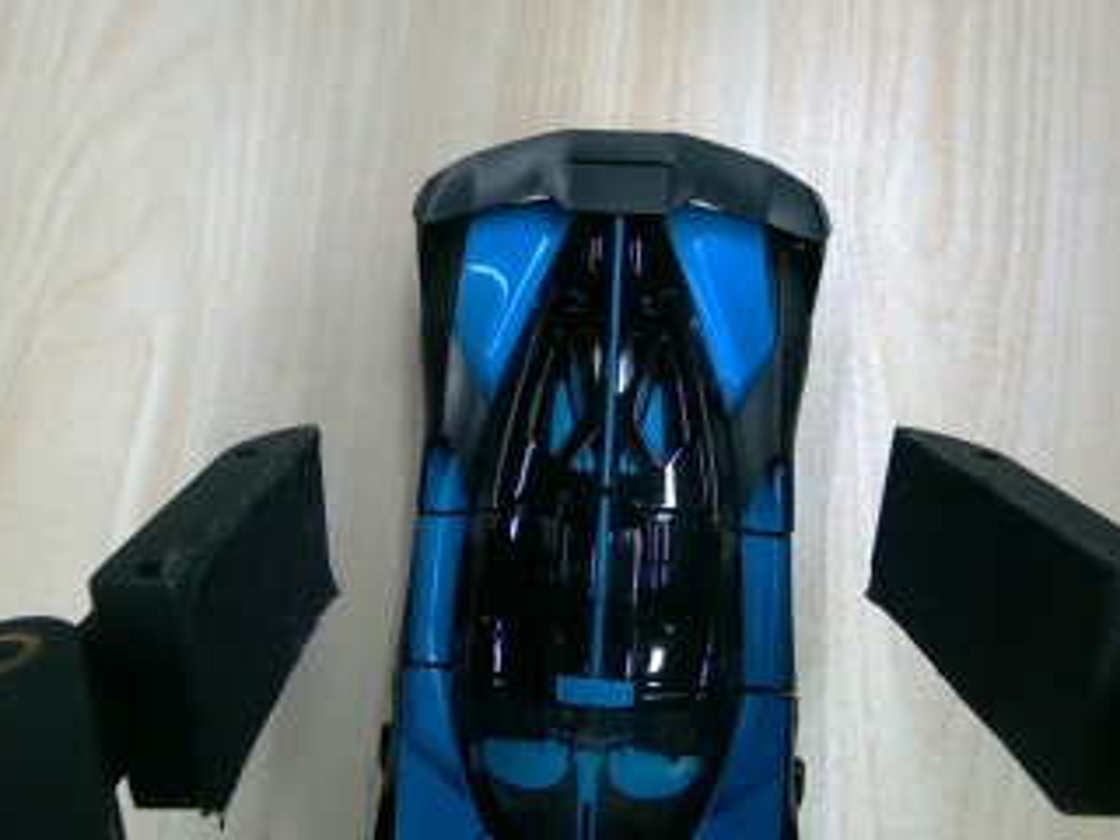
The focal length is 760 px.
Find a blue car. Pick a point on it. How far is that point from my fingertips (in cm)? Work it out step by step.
Where the fingertips would meet: pixel (600, 471), depth ≈ 11.4 cm
Blue car: pixel (621, 246), depth ≈ 12.5 cm
Ahead = object depth − fingertip depth = 12.5 − 11.4 = 1.1 cm
Right of the fingertips ≈ 0.5 cm
Down from the fingertips ≈ -3.6 cm
Distance = √(ahead² + right² + down²) = √(1.1² + 0.5² + (-3.6)²) = 3.8 cm
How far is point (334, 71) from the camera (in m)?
0.17
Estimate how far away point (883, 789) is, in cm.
13.7
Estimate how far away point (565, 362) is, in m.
0.12
